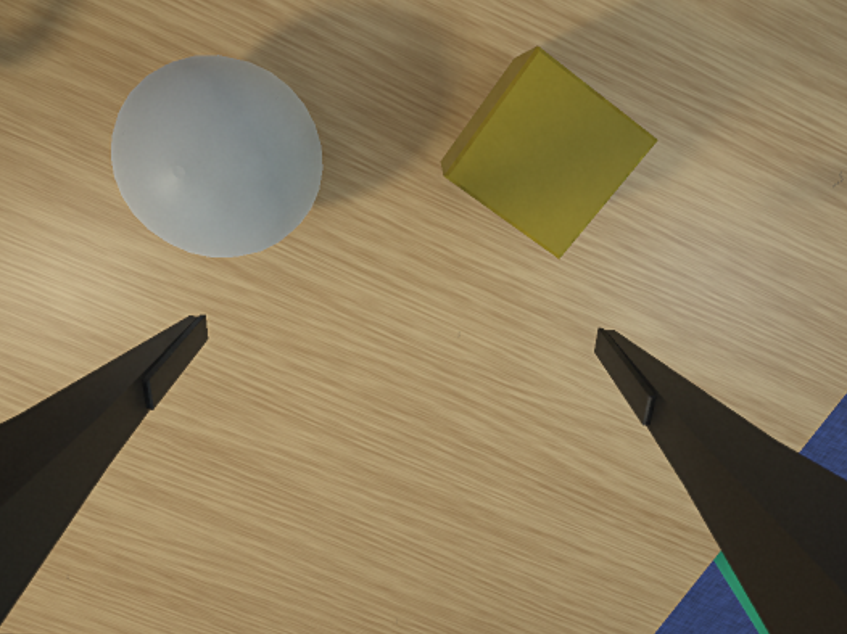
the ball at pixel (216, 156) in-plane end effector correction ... Left 2.1 inches / up 1.9 inches.
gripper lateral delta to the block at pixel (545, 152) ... Right 1.7 inches.
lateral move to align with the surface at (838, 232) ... Right 6.9 inches.
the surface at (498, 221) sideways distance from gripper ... Right 1.5 inches.
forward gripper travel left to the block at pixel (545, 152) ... 1.2 inches.
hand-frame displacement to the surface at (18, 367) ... Left 7.0 inches / down 2.3 inches / forward 3.1 inches.
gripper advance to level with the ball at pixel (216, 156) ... 0.6 inches.
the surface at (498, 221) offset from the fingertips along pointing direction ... 3.0 inches.
